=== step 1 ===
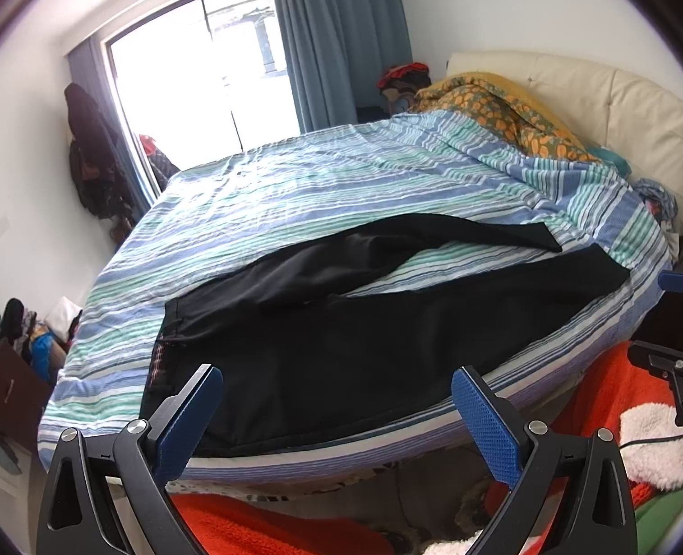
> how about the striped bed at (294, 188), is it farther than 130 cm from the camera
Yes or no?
No
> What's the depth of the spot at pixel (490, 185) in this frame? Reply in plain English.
It's 74.6 cm away.
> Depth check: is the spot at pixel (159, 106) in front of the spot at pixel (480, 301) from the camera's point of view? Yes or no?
No
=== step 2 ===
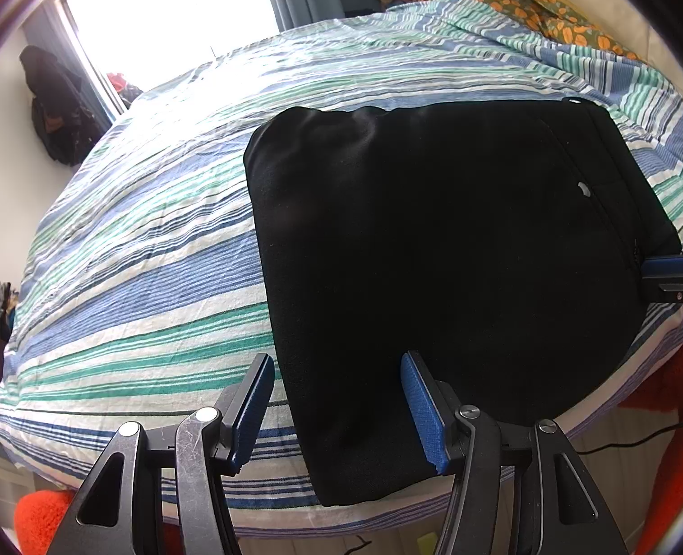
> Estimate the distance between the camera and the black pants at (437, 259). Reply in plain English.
13.0 cm from the camera.
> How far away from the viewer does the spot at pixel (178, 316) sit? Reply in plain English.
Depth: 16.7 cm.
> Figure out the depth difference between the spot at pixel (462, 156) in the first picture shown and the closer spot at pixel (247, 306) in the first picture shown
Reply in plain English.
Depth difference is 50.3 cm.
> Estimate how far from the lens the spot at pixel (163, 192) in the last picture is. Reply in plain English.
Estimated at 27.9 cm.
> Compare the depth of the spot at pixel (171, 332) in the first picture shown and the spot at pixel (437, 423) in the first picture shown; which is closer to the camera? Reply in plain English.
Should be the spot at pixel (437, 423) in the first picture shown.
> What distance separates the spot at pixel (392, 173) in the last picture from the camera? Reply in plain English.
Roughly 14.4 cm from the viewpoint.
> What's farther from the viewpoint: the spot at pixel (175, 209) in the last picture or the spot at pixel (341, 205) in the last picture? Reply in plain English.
Probably the spot at pixel (175, 209) in the last picture.
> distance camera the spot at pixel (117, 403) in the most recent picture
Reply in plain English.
Around 13.4 cm.
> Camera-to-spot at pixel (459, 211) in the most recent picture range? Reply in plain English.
The camera is 13.7 cm from the spot at pixel (459, 211) in the most recent picture.
